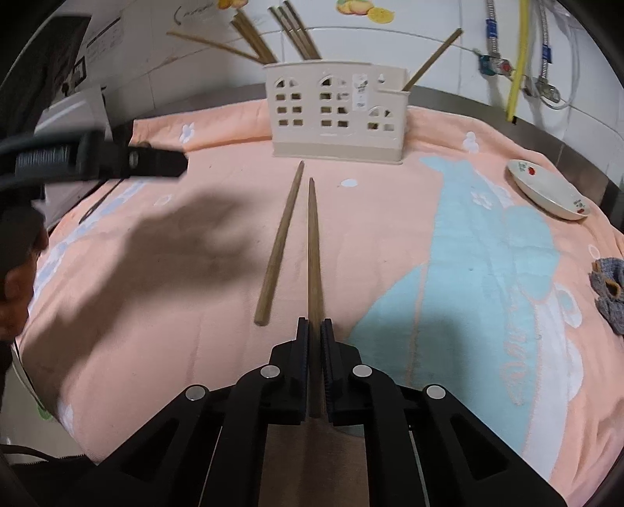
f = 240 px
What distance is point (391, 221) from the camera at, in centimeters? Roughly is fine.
20 centimeters
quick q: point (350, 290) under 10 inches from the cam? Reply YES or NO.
YES
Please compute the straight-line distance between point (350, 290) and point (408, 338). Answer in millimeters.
48 millimeters
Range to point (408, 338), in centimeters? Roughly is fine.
13 centimeters
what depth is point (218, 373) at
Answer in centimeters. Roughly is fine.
12 centimeters
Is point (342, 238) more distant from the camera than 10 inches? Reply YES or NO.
NO
